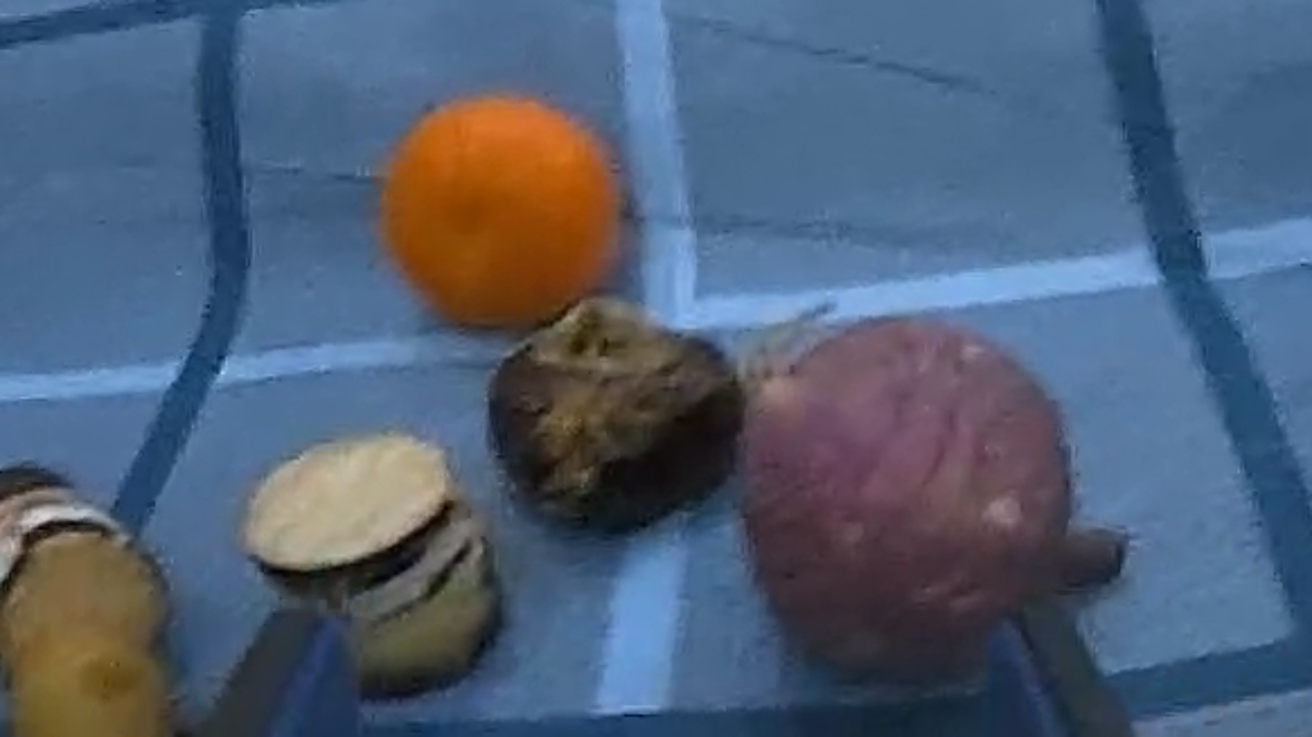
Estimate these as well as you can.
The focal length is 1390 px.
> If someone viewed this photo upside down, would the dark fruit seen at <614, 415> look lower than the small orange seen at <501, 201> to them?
No.
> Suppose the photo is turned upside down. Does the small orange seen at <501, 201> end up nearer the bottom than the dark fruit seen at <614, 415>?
Yes.
